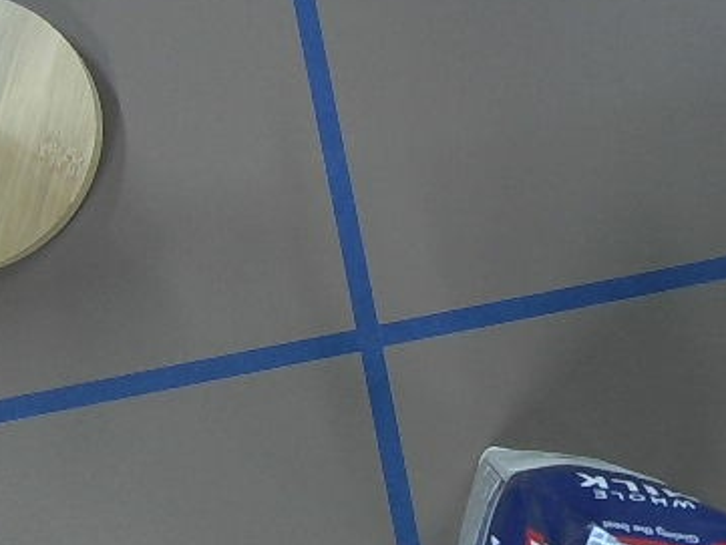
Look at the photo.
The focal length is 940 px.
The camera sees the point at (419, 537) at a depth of 40.4 cm.
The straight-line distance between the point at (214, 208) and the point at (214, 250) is 1.9 cm.
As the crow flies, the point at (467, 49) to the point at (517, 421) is 17.2 cm.
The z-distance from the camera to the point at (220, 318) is 42.2 cm.
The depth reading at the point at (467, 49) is 43.2 cm.
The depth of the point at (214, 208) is 42.9 cm.
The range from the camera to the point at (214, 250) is 42.6 cm.
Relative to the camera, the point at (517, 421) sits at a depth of 40.8 cm.
